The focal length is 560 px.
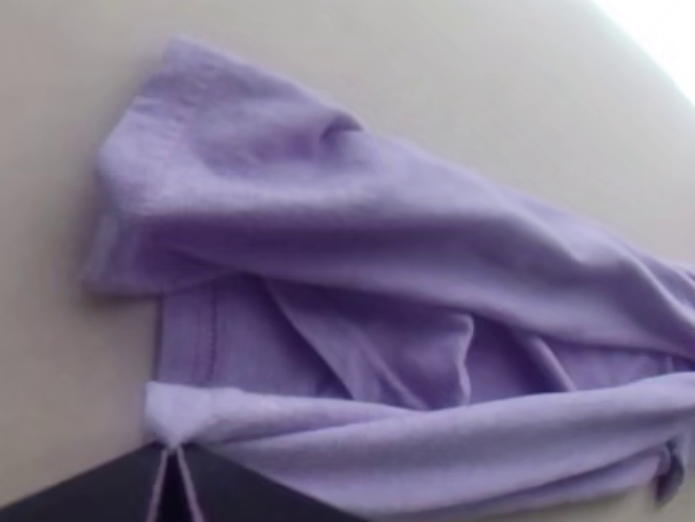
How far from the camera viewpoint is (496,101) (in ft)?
1.001

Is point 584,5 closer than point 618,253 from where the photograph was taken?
No

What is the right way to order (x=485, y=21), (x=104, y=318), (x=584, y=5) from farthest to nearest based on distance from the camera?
(x=584, y=5), (x=485, y=21), (x=104, y=318)

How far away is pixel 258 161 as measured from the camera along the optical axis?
190mm

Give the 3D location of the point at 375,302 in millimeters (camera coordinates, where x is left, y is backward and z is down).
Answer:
(-10, -209, 15)

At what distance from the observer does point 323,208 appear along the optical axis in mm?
178

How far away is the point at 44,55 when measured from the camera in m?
0.173

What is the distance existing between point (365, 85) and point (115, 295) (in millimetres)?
148

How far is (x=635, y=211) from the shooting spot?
0.392 m

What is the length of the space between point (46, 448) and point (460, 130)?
0.789ft

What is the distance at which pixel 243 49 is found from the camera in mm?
219

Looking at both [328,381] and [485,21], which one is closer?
[328,381]

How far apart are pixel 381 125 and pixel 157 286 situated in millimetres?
129

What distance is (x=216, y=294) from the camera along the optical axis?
0.612 feet

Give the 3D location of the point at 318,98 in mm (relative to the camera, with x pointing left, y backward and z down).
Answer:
(9, -206, -61)

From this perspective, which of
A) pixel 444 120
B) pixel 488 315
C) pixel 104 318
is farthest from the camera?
pixel 444 120

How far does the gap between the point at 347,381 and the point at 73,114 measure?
0.138 metres

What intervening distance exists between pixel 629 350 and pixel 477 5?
0.225 m

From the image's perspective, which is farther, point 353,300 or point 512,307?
point 512,307

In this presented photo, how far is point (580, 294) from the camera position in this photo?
0.278 m

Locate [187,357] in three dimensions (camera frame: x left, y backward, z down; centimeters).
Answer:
(5.5, -18.6, 3.3)

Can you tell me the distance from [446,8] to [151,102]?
0.638ft

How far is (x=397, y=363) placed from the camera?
21.2cm
